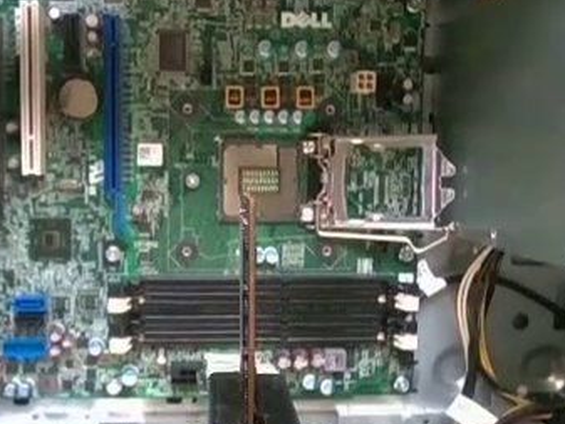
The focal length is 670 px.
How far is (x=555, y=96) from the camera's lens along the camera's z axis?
0.256m

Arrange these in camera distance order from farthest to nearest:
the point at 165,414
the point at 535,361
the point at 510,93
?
the point at 535,361, the point at 165,414, the point at 510,93

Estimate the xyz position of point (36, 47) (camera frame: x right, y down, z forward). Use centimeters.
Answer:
(-12.2, -8.2, 31.6)

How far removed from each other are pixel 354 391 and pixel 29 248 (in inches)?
7.63

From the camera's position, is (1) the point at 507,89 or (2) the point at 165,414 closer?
(1) the point at 507,89

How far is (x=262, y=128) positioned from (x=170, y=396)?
0.154m

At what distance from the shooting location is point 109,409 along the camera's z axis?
1.191 feet

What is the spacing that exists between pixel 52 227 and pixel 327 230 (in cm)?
14.6

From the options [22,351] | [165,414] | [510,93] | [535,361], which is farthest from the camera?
[535,361]

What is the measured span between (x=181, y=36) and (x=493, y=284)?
0.214m

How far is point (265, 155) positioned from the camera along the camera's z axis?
351 mm

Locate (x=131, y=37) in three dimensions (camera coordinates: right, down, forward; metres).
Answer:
(-0.078, -0.090, 0.337)

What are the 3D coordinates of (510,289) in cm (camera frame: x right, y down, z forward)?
(12.6, 4.3, 38.8)

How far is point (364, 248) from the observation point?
1.200 ft

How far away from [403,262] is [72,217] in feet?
0.588

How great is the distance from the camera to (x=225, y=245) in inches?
13.94

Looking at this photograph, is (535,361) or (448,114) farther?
(535,361)

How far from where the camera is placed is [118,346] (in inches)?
13.23

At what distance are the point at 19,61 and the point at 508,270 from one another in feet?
0.954

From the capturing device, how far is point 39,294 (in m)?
0.340

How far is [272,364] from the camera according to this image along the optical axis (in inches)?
14.08

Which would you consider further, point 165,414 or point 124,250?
point 165,414

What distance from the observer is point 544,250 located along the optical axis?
0.867ft
